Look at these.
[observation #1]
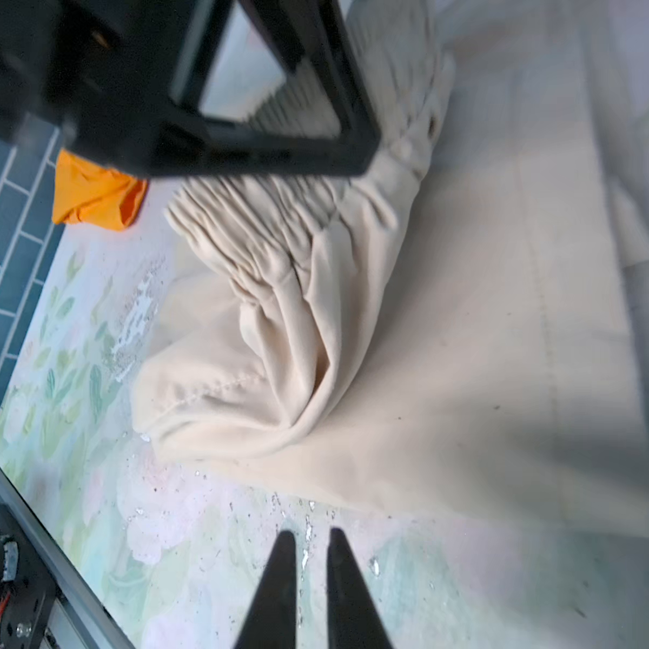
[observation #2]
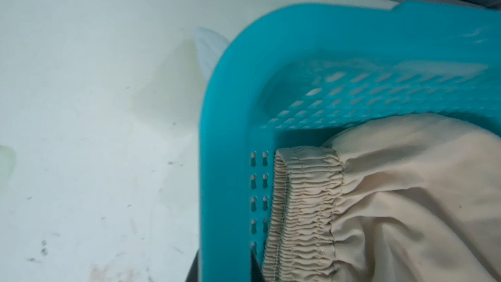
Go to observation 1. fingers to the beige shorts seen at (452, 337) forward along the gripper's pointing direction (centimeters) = 8
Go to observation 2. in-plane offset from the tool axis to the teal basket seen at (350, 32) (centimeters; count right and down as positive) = [+4, -8]
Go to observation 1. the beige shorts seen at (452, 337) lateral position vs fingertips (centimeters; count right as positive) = +7
